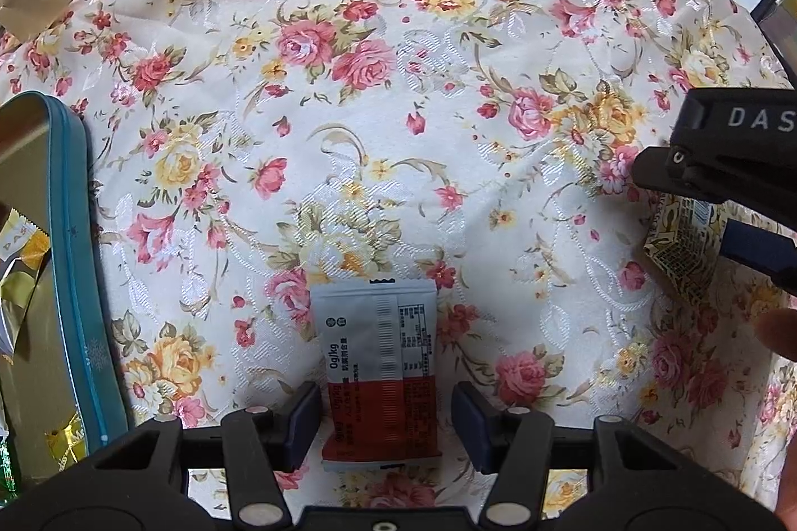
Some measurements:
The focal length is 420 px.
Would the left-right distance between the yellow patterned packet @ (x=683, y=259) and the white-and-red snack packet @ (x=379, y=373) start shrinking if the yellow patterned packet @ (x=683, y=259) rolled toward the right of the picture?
no
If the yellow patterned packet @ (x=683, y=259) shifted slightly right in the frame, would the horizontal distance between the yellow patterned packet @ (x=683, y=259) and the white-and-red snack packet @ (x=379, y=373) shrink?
no
